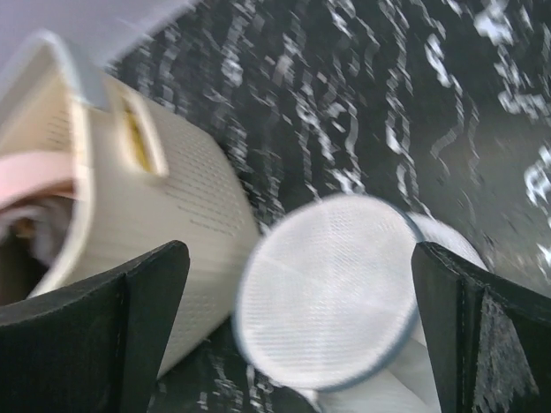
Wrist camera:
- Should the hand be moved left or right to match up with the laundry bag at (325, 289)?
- right
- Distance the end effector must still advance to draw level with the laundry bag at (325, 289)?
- 5.8cm
